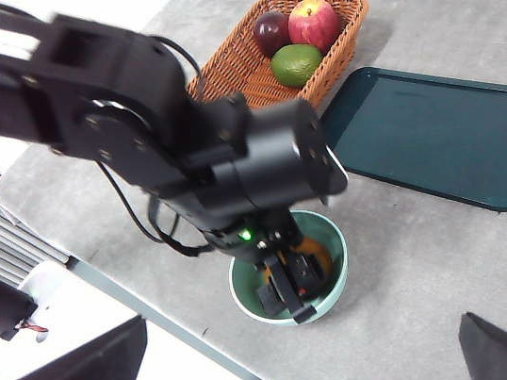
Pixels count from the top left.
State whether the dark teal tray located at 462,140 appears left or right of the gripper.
Right, no doubt.

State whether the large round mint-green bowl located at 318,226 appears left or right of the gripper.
Right, no doubt.

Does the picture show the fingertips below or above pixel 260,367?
In the picture, the fingertips are above pixel 260,367.

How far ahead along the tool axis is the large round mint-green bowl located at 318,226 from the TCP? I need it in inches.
About 11.7 in along the axis.

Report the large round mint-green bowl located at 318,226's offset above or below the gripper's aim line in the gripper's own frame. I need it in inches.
Shift 3.4 in down.

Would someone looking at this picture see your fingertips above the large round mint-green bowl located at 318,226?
No.

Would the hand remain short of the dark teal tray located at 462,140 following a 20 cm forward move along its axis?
yes

